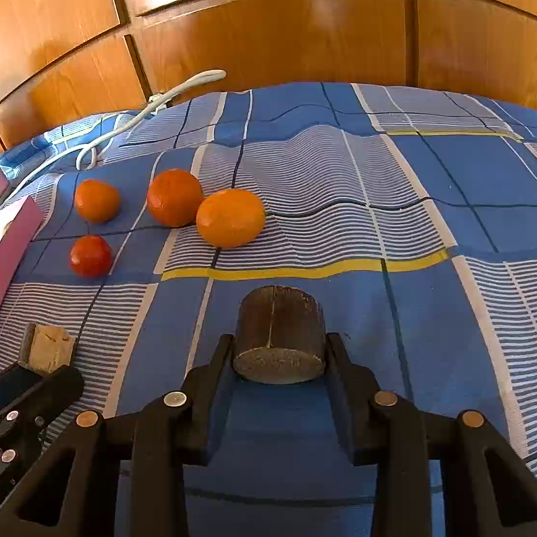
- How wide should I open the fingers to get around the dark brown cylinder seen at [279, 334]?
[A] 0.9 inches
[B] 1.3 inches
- [B] 1.3 inches
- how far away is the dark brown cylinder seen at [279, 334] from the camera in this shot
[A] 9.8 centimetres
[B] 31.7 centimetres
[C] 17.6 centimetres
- [A] 9.8 centimetres
